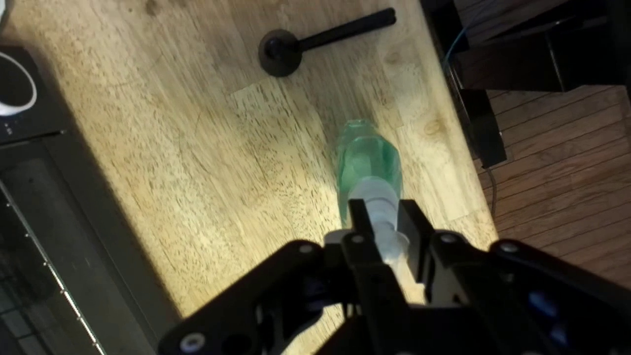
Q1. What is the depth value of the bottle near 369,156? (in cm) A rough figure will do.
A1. 21cm.

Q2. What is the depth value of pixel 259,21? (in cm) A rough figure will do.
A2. 29cm.

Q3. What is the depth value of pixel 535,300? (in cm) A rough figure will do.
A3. 11cm.

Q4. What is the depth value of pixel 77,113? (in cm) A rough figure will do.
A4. 32cm.

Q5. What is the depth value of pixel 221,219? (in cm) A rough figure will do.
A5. 33cm.

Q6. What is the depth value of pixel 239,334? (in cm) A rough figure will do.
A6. 9cm.

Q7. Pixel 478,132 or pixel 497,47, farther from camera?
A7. Pixel 478,132.

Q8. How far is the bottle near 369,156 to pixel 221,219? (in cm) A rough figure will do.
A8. 18cm.

